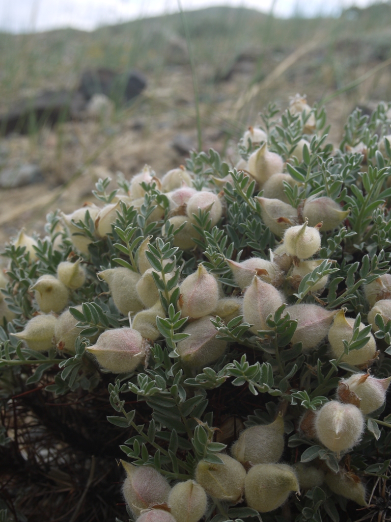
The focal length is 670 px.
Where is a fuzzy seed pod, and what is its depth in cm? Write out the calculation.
Pixel: (119, 349)
Endpoints: (88, 351), (145, 348)
Apparent size = √((145 − 88)² + (351 − 348)²) = 57 px
Actual size ≈ 2.1 cm
Distance from the camera = focal length × actual size ÷ apparent size = 670 × 2.1 ÷ 57 = 24.7 cm
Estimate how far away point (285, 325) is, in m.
0.244
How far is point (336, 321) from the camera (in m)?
0.247
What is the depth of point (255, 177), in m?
0.280
